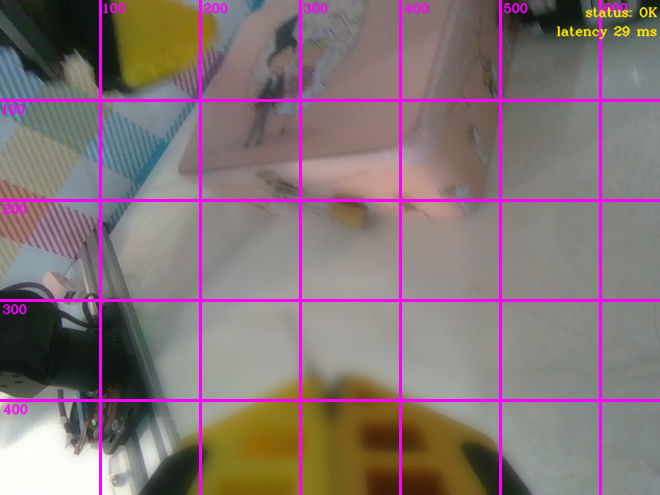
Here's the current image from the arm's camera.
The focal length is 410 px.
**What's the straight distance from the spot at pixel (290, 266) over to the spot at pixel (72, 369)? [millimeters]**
259mm.

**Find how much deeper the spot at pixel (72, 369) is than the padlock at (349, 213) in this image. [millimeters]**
120mm.

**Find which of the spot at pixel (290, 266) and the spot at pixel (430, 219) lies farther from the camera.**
The spot at pixel (290, 266).

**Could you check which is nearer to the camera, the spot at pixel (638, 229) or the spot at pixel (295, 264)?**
The spot at pixel (638, 229).

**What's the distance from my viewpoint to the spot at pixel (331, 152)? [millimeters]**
234mm.

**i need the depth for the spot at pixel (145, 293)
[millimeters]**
494mm.

